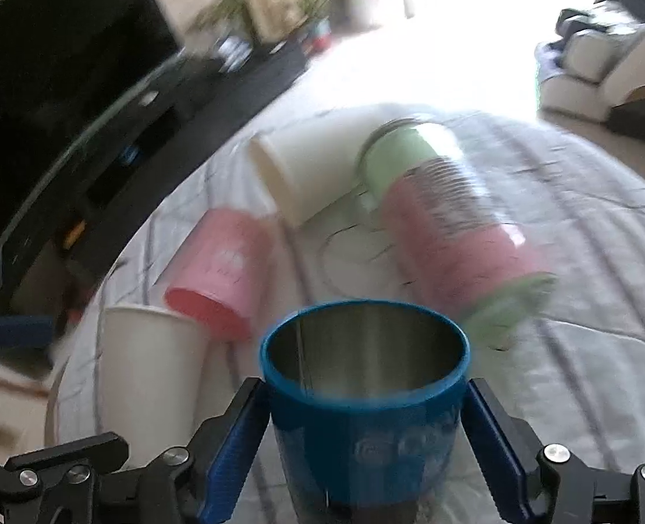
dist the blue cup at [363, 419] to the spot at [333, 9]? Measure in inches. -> 108.3 in
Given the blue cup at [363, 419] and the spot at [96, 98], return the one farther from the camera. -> the spot at [96, 98]
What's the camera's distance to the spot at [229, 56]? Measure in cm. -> 148.3 cm
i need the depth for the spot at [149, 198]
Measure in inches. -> 56.1 in
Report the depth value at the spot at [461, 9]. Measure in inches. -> 82.8 in
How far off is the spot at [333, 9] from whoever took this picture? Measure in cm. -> 211.8 cm
